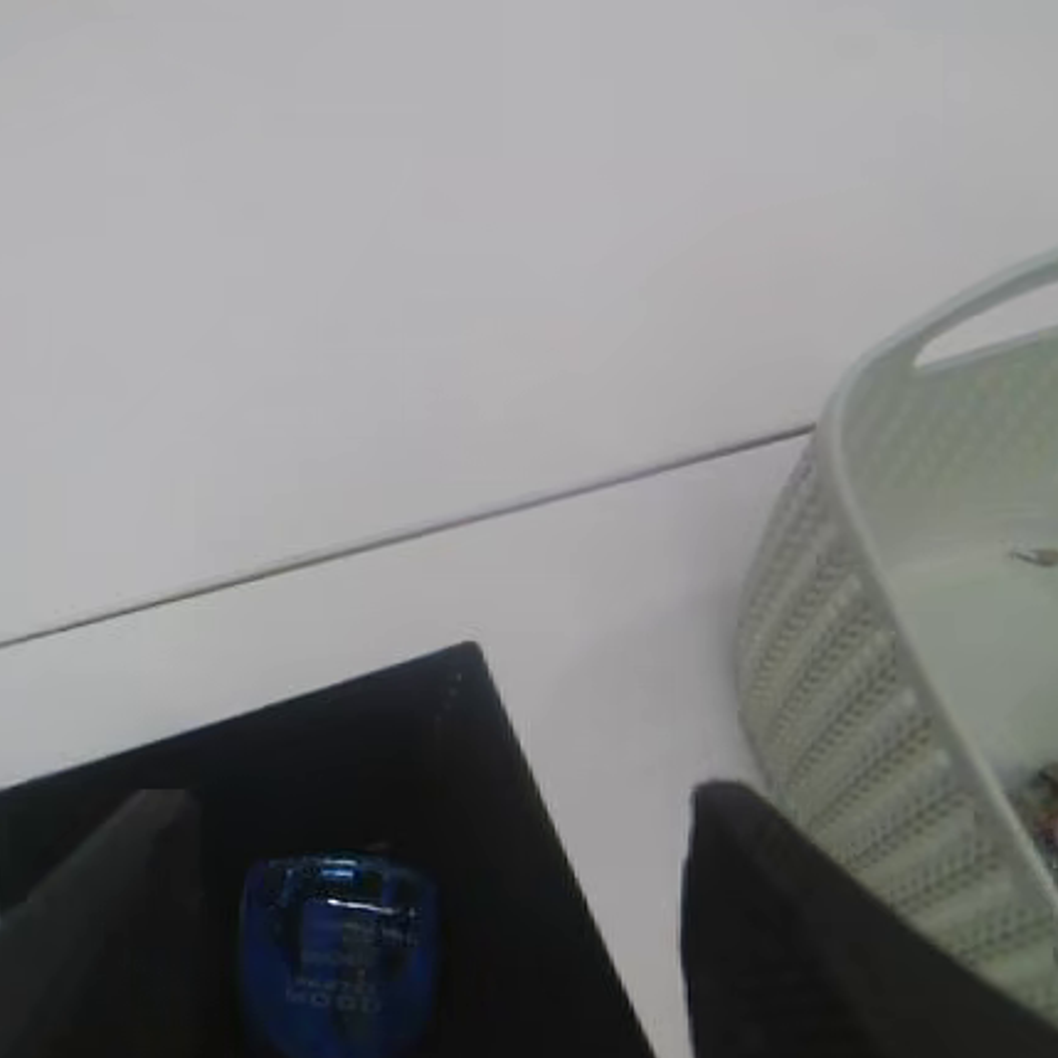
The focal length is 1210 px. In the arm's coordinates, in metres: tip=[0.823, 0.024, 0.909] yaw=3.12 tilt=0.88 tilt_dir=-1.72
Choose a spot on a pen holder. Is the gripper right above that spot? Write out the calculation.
Pen holder: pixel (548, 987)
Spot straight below the gripper: (323, 1050)
Offset right in the image ≈ 0.021 m
Offset up in the image ≈ -0.003 m
Image right, in the arm's axes = (cos(yaw), sin(yaw)) = (cos(3.12), sin(3.12)) = (-1.000, 0.022)
Image up, in the arm's axes = (-sin(yaw), cos(yaw)) = (-0.022, -1.000)
Move = offset right · image right + offset up · image up = 0.021 · (-1.000, 0.022) + (-0.003) · (-0.022, -1.000) = (-0.021, 0.003) m
Goal = tip + move = (0.823, 0.024) + (-0.021, 0.003) = (0.802, 0.027) m
Length of the move = √((-0.021)² + 0.003²) = 0.021 m
Lined up (within 0.02 m)? 0.021 ≥ 0.02, so no
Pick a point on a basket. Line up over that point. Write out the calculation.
Basket: pixel (913, 642)
Spot straight below the gripper: (323, 1050)
Offset right in the image ≈ 0.086 m
Offset up in the image ≈ 0.055 m
Image right, in the arm's axes = (cos(yaw), sin(yaw)) = (cos(3.12), sin(3.12)) = (-1.000, 0.022)
Image up, in the arm's axes = (-sin(yaw), cos(yaw)) = (-0.022, -1.000)
Move = offset right · image right + offset up · image up = 0.086 · (-1.000, 0.022) + 0.055 · (-0.022, -1.000) = (-0.087, -0.053) m
Goal = tip + move = (0.823, 0.024) + (-0.087, -0.053) = (0.736, -0.029) m
Length of the move = √((-0.087)² + (-0.053)²) = 0.102 m
Lined up already (within 0.02 m)? 0.102 ≥ 0.02, so no
